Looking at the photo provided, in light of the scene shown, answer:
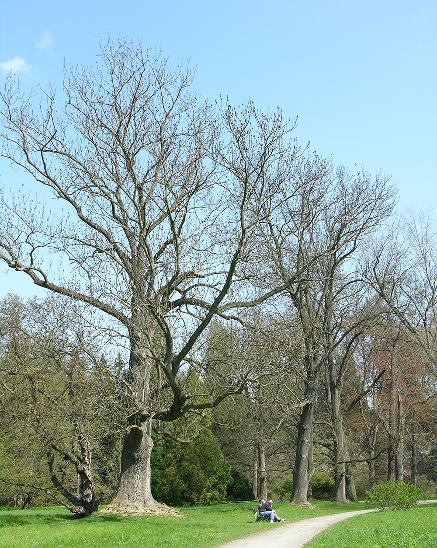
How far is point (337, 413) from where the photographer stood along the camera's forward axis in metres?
23.4

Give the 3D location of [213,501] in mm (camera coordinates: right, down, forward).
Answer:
(-312, 14145, 28719)

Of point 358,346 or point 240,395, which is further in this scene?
point 358,346

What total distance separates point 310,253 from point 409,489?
30.1 feet

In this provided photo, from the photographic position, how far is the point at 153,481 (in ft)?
97.6

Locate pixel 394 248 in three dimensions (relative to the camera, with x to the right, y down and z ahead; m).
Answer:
(9.28, -1.34, 24.39)

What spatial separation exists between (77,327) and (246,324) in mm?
4398

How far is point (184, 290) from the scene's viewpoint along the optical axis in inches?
478

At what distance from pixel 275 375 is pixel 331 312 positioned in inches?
444

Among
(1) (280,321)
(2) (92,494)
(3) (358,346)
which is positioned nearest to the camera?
(2) (92,494)

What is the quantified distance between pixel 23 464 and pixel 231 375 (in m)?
9.93

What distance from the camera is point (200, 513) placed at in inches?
699

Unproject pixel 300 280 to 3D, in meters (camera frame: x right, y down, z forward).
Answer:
(2.22, 0.18, 12.45)

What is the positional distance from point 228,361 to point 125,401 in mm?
3019

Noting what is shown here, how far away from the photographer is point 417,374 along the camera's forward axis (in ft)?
90.9

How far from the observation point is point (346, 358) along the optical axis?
23125 millimetres

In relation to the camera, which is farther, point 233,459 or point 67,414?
point 233,459

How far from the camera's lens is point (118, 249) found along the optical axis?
13.1m

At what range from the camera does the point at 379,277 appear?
24.1 m

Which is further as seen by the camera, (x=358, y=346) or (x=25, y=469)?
(x=358, y=346)

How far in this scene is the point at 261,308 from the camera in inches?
651

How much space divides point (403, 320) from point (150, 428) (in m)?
14.9

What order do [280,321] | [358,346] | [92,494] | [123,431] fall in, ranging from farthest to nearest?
[358,346] > [280,321] > [92,494] > [123,431]
